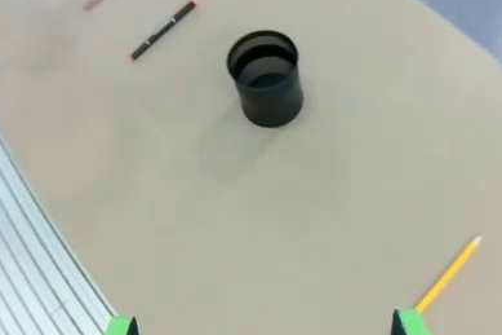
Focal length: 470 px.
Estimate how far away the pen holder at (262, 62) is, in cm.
58.6
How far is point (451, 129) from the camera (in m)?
0.56
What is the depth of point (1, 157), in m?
0.80
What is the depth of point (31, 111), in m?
0.66
